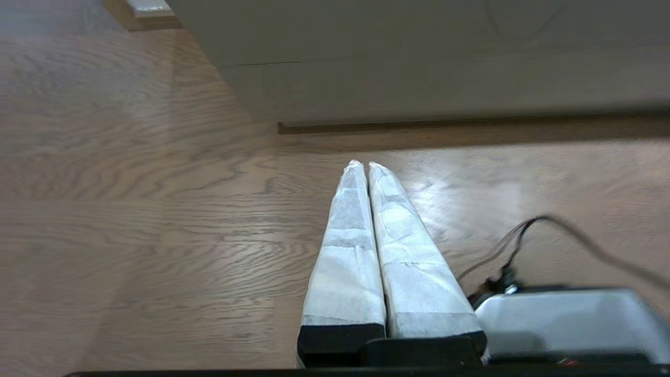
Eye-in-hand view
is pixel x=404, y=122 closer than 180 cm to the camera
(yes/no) Yes
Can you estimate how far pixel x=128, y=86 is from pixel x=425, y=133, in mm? 855 mm
